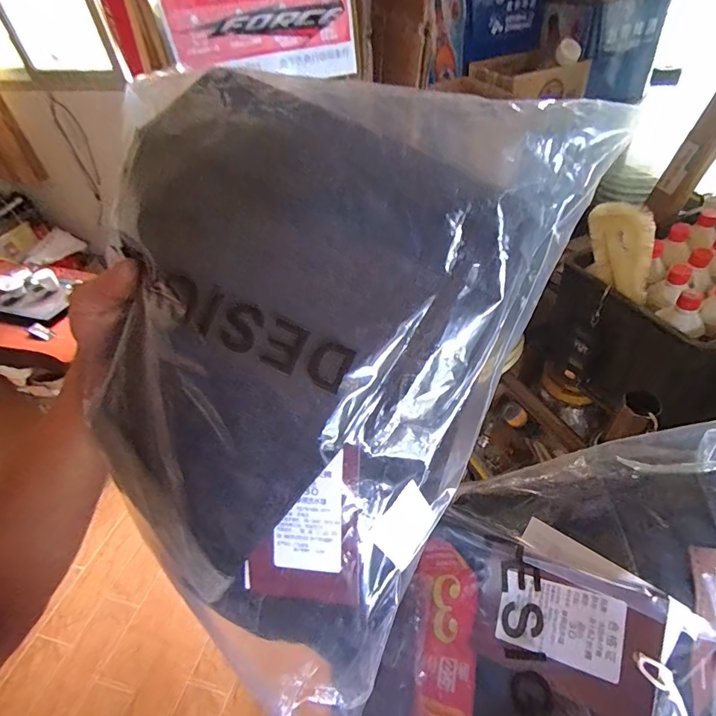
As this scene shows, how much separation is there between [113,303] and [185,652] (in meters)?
1.571

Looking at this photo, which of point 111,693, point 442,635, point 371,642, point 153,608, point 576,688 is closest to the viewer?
point 576,688

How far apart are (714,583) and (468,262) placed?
209mm

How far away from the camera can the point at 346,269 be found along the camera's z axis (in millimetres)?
247

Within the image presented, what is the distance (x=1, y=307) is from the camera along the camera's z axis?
2382 mm

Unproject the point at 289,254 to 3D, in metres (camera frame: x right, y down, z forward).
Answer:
(-0.035, -0.054, 0.249)

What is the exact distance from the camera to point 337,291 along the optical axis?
9.63 inches

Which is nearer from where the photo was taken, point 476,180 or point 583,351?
point 476,180

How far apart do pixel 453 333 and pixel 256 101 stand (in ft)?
0.547

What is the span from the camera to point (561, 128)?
0.222 meters

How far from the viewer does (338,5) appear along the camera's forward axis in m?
0.566

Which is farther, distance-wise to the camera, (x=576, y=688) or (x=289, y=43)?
(x=289, y=43)

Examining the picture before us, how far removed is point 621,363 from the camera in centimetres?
68.6

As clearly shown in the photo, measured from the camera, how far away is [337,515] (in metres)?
0.240

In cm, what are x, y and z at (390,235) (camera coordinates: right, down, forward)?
(1.8, -6.4, 24.5)

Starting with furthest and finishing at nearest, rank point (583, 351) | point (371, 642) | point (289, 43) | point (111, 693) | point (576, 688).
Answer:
point (111, 693) → point (583, 351) → point (289, 43) → point (371, 642) → point (576, 688)

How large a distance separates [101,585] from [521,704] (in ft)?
6.014

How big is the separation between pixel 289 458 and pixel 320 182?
0.147 meters

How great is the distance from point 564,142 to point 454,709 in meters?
0.339

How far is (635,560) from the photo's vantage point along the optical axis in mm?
226

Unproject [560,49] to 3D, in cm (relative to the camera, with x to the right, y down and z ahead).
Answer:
(35.1, -52.4, 80.4)

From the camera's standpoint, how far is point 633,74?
0.892m

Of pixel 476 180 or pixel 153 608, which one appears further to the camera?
pixel 153 608
